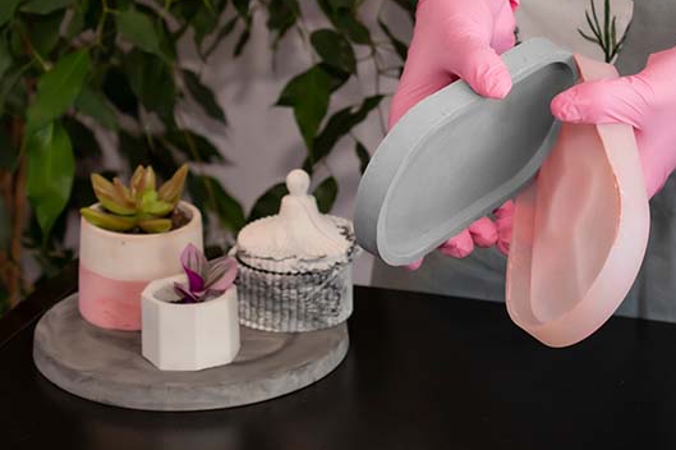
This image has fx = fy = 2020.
Is the pink concrete planter at column 128, row 269 more than 10 centimetres wide, edge to edge? Yes or no? Answer: no
Tell me how long the round gray tray at column 178, row 389 is, end to end. Give it in cm. Spell it out. Answer: nineteen centimetres
How far is the pink silicone mold from where the picture was taken? Give it in cm. Spell it out. Answer: one hundred twenty centimetres
